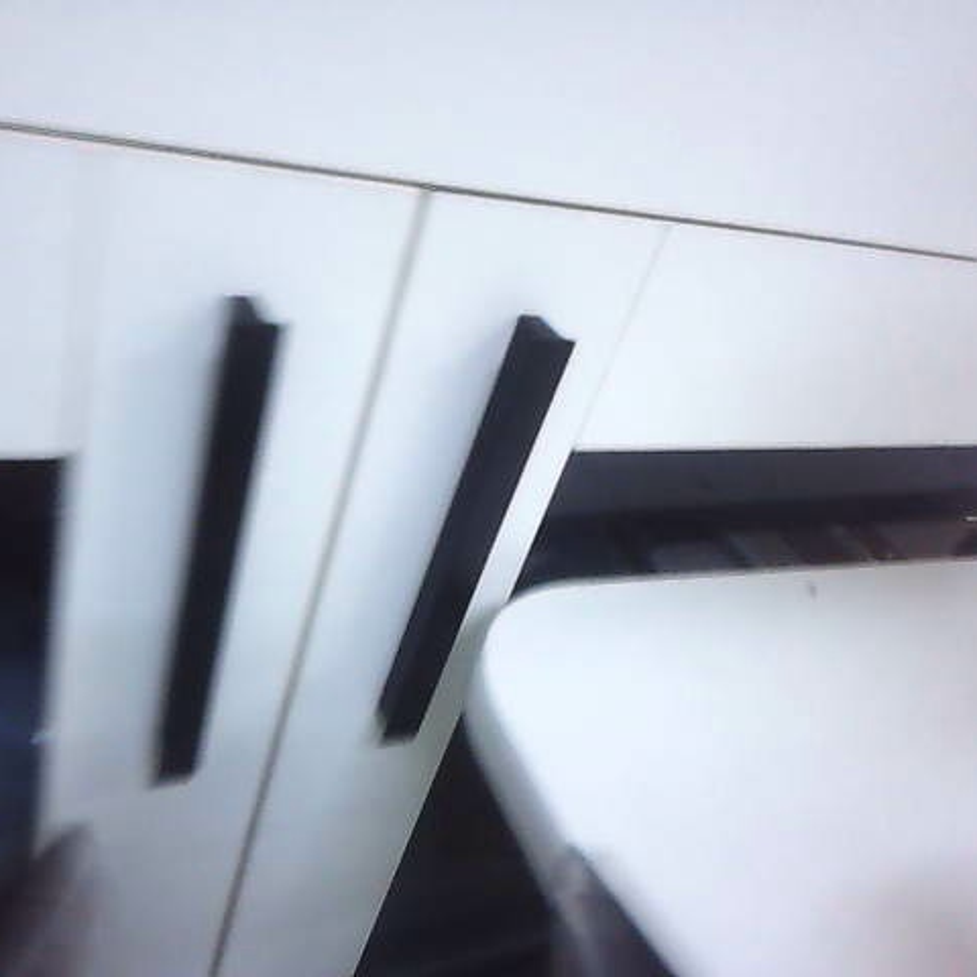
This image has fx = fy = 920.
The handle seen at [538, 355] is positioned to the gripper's right.
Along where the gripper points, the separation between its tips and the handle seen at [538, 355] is 14.8 cm.
